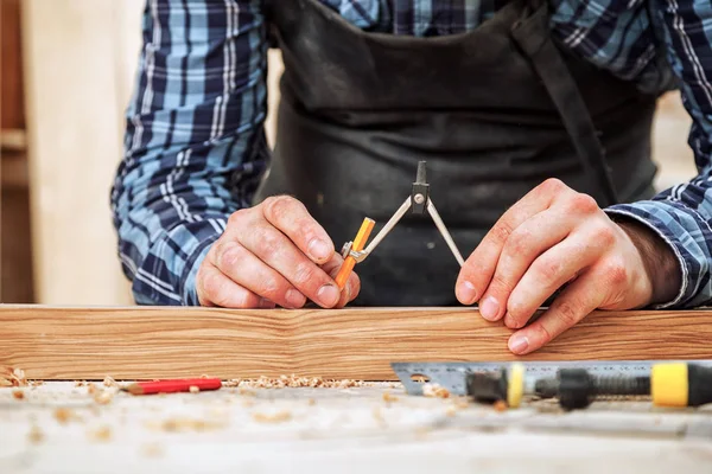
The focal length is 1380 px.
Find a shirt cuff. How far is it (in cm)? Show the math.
Position in the image: (675, 239)
Opposite edges: (648, 200), (698, 288)
Span in pixels = √((698 - 648)² + (288 - 200)²) = 101 px
Physical span ≈ 8.6 cm
Depth = focal length · physical span / span in pixels = 1380 · 8.6 / 101 = 117.5 cm
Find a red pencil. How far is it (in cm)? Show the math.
Position in the image: (172, 385)
Opposite edges: (121, 389), (221, 382)
Span in pixels = √((221 - 121)² + (389 - 382)²) = 100 px
Physical span ≈ 7.3 cm
Depth = focal length · physical span / span in pixels = 1380 · 7.3 / 100 = 100.7 cm
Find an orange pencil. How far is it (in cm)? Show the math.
Position in the image: (356, 248)
Opposite edges: (338, 287), (370, 219)
Span in pixels = √((370 - 338)² + (287 - 219)²) = 75 px
Physical span ≈ 6.0 cm
Depth = focal length · physical span / span in pixels = 1380 · 6.0 / 75 = 110.4 cm
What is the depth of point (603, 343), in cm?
113.0
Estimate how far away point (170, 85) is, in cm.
142.5
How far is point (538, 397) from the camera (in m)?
0.95
